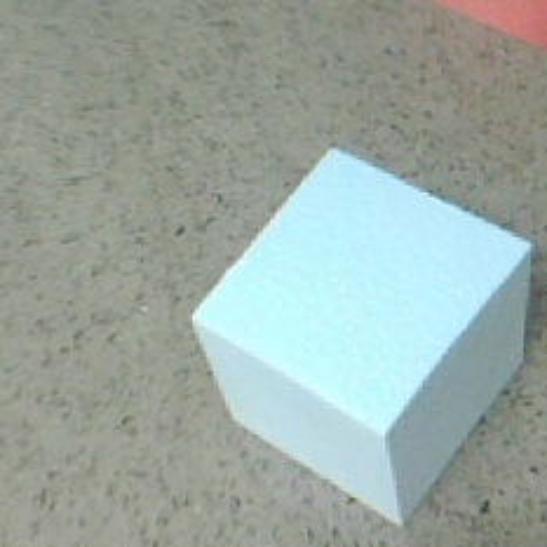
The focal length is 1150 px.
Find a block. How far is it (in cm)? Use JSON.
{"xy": [362, 327], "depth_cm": 27.7}
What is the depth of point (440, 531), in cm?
31.3
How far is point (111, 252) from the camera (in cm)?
37.7
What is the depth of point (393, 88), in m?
0.380
